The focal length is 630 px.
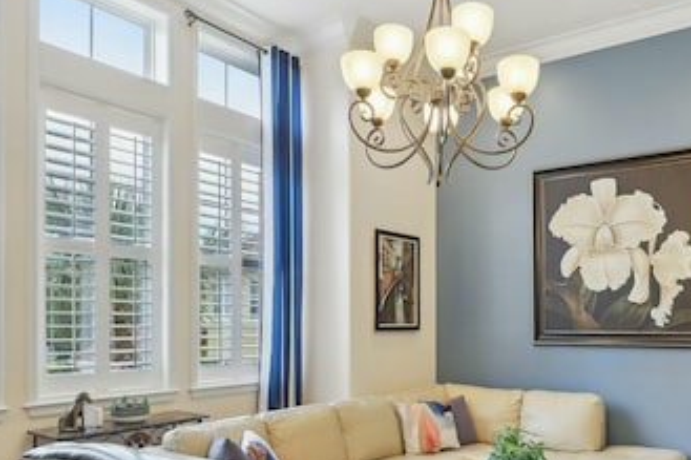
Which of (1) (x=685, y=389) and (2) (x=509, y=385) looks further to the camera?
(2) (x=509, y=385)

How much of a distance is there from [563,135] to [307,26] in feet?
6.71

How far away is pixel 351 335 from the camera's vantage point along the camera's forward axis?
14.9ft

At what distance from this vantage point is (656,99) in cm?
429

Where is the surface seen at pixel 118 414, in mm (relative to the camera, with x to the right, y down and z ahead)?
(-1235, 1043, 3623)

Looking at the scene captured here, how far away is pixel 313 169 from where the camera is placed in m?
4.93

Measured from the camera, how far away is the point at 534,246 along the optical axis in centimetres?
475

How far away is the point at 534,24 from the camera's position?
4.63 metres

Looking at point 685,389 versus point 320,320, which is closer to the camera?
point 685,389

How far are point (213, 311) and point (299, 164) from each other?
4.14 feet

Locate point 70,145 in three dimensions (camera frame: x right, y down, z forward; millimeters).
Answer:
(-1473, -428, 3842)

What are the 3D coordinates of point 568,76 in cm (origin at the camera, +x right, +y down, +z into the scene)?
(170, -115, 476)

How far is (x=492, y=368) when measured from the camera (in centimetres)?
491

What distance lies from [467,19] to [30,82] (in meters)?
2.36

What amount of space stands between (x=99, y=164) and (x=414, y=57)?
2.49m

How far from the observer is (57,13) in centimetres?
398

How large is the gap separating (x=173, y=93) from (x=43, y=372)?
6.11ft

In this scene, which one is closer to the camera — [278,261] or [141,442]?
[141,442]

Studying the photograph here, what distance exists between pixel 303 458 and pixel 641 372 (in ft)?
7.94

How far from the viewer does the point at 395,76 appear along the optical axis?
2.81m

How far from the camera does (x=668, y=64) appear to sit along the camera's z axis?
14.0ft
